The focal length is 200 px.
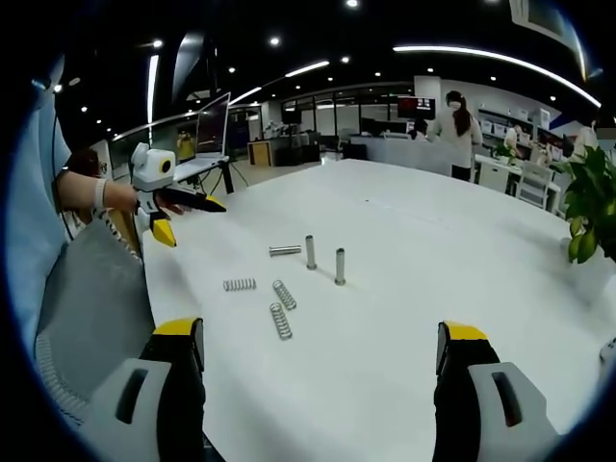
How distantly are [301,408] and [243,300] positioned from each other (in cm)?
17.4

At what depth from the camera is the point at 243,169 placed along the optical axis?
4.669 m

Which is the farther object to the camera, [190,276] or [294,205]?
[294,205]

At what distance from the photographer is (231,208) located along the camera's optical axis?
1.982ft

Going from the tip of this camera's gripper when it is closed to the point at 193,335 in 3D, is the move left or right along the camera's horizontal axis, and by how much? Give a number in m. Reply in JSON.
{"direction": "left", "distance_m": 0.063}

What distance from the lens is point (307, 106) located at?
5201 millimetres

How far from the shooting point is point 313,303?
265mm

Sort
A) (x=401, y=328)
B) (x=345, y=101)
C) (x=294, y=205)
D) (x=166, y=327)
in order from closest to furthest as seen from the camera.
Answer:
(x=166, y=327) < (x=401, y=328) < (x=294, y=205) < (x=345, y=101)

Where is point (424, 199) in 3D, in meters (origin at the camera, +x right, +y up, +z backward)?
(0.343, 0.112, -0.575)

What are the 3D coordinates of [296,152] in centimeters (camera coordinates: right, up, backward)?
(-47.9, 202.7, -470.5)

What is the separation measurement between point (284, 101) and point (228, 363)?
259.77 inches

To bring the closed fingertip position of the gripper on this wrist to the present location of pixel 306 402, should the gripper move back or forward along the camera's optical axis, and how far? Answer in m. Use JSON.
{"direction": "forward", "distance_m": 0.021}

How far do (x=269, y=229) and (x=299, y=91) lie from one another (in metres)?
6.254

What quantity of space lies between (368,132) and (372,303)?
5036mm

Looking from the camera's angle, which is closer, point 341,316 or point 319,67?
point 341,316

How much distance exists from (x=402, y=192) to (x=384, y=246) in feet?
1.144

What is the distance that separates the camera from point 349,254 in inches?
14.08

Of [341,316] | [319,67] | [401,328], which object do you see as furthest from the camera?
[319,67]

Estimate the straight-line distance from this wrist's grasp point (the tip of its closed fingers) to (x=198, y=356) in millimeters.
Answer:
80

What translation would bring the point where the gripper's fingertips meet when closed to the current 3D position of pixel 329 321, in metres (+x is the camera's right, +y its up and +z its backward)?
(0.012, -0.046, -0.111)

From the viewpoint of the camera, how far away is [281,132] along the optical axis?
4812mm

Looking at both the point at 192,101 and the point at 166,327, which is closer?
the point at 166,327

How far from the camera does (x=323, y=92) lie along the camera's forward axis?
193.84 inches

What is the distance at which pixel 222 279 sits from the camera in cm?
31.3

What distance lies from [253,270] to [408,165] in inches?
44.85

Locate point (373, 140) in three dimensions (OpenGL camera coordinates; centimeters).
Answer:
(127.2, 210.9, -405.2)

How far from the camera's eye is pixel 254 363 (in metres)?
0.187
